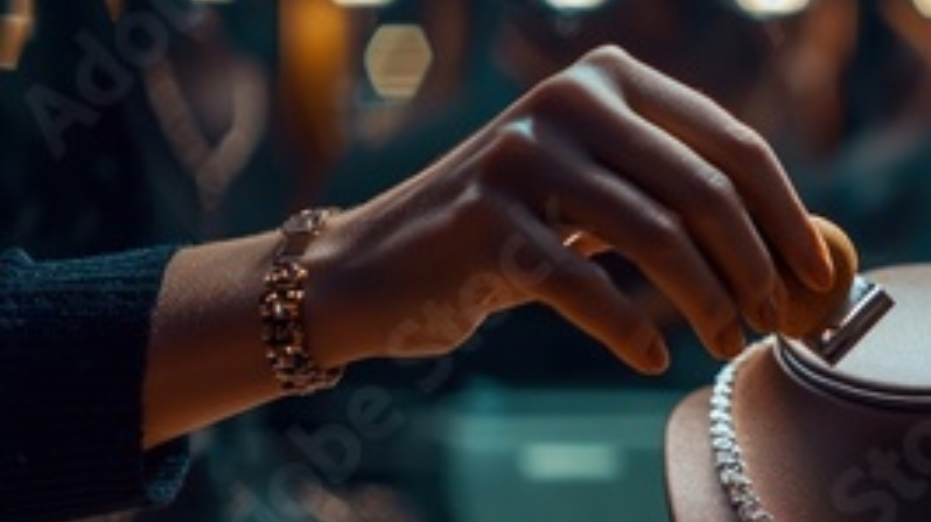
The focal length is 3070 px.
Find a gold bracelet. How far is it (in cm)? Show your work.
Pixel: (292, 310)
Endpoints: (292, 215), (292, 394)
Size in pixels = 394 - 215 = 179 px
Physical size ≈ 6.4 cm
Depth = focal length · physical size / size in pixels = 3070 · 6.4 / 179 = 109.8 cm
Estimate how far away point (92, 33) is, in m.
1.559
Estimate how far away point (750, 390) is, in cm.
124.7
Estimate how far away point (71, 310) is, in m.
1.123
